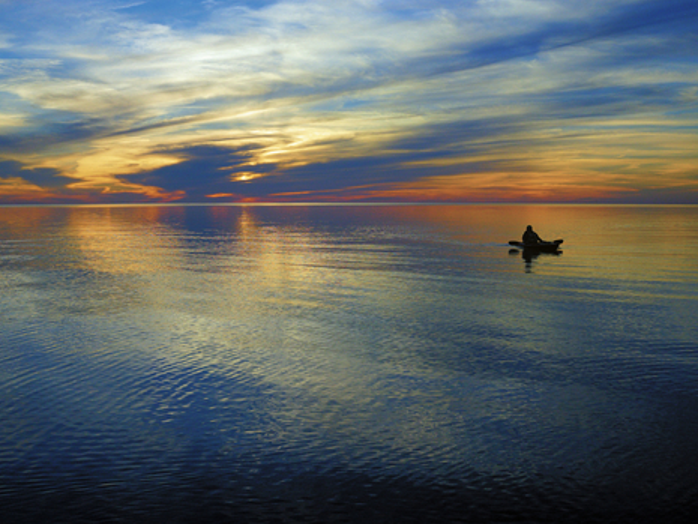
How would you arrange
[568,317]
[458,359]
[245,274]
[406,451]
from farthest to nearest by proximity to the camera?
[245,274], [568,317], [458,359], [406,451]

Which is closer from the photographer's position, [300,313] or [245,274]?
[300,313]

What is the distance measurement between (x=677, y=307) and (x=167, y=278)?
31375mm

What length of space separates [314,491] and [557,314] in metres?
19.8

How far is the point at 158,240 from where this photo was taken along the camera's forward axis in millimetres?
77528

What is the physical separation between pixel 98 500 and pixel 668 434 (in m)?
13.3

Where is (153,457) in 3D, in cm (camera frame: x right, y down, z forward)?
(-445, 445, 1269)

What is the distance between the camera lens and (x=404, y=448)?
530 inches

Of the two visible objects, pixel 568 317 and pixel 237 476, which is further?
pixel 568 317

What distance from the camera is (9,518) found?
10.2 meters

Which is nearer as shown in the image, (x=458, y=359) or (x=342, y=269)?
(x=458, y=359)

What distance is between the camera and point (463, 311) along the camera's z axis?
2863 cm

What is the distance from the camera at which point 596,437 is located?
14.1 m

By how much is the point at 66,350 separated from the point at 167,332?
419 centimetres

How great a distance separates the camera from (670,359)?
20.5m

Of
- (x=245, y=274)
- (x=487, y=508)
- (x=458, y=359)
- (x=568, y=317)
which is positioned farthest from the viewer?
(x=245, y=274)

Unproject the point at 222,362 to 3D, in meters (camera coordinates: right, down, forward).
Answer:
(-4.48, 3.57, 19.87)

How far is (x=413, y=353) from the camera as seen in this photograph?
69.9 feet

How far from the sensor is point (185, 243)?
2881 inches

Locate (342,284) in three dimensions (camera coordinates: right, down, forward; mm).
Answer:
(-417, 1495, 37294)

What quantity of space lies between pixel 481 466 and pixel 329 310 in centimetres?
1690

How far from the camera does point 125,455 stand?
1271 centimetres

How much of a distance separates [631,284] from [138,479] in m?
34.3
